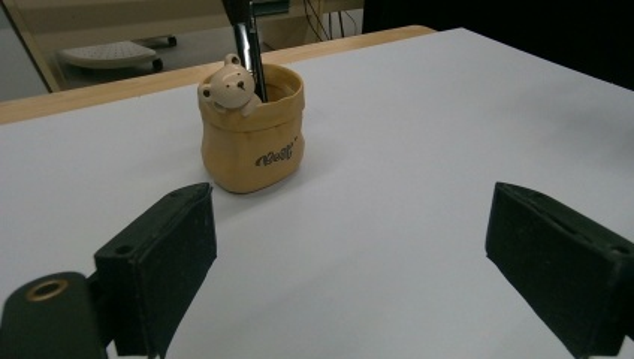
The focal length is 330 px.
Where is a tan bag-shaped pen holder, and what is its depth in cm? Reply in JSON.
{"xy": [253, 142], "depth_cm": 23.4}
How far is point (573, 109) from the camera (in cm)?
41.3
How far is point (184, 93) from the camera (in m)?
0.378
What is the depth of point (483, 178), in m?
0.300
